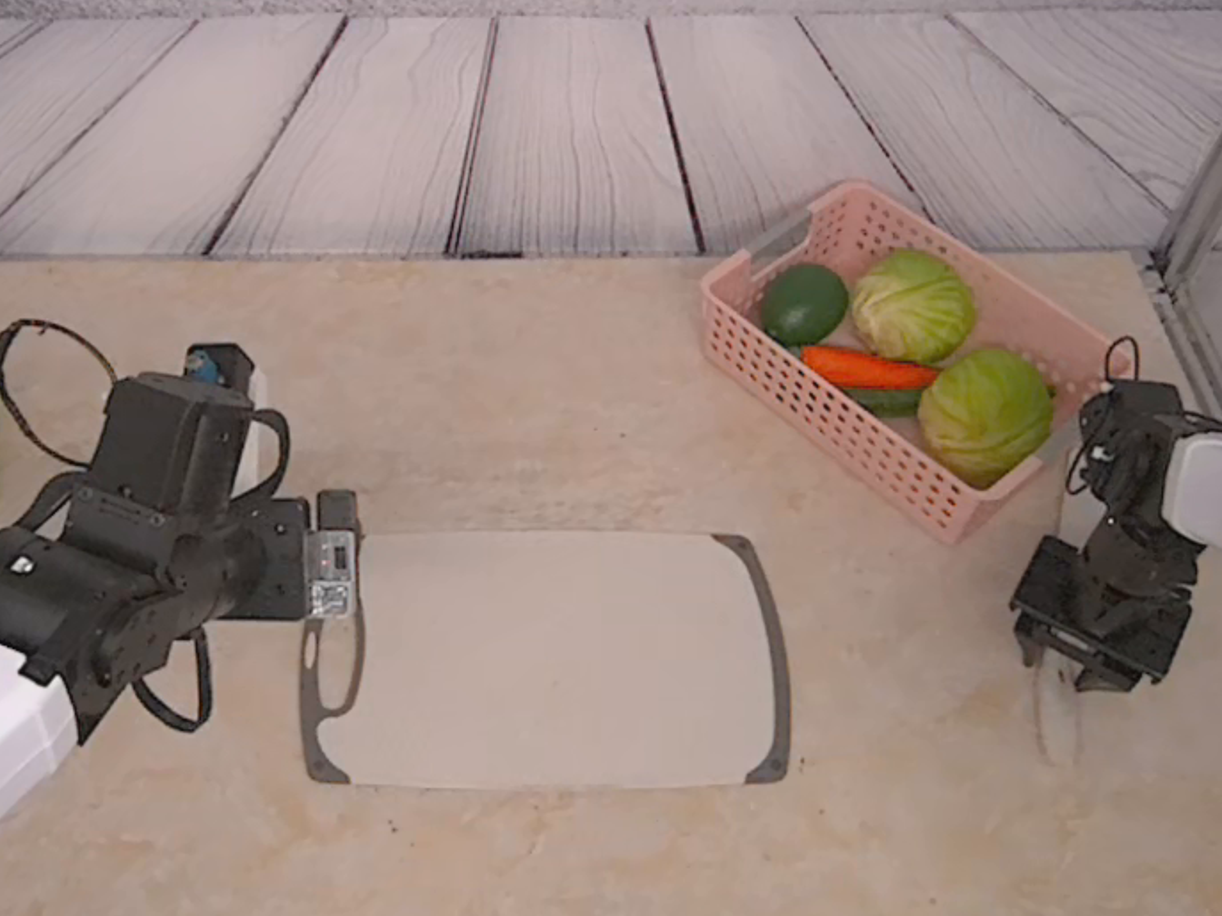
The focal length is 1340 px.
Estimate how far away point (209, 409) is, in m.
0.606
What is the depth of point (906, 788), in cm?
91.4
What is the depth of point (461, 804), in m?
0.907
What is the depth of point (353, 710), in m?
0.949
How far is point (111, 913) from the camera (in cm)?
86.0
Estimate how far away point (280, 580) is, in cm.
70.8
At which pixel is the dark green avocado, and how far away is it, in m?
(803, 305), 1.150 m
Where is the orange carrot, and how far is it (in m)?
(854, 370), 1.123 m
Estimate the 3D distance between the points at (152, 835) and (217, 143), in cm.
58.0
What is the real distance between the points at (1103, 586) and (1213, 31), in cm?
51.9
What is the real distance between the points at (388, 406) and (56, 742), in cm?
63.4
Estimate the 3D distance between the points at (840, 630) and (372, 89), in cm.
57.4
